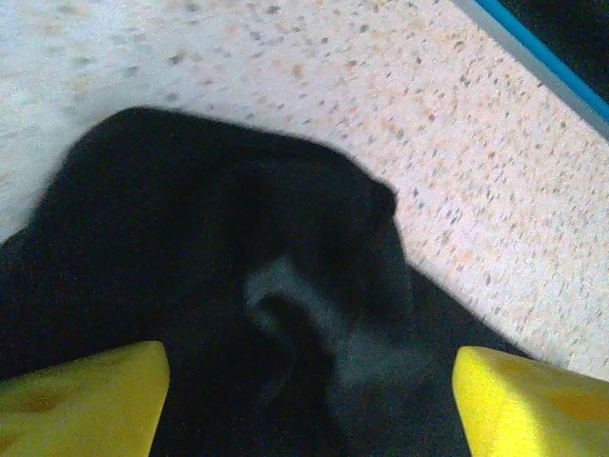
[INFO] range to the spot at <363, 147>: 5.7 inches.
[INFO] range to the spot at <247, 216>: 4.6 inches.
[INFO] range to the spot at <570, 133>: 8.0 inches.
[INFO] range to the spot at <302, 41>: 5.1 inches.
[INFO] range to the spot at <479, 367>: 3.1 inches.
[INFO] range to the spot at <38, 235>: 3.7 inches.
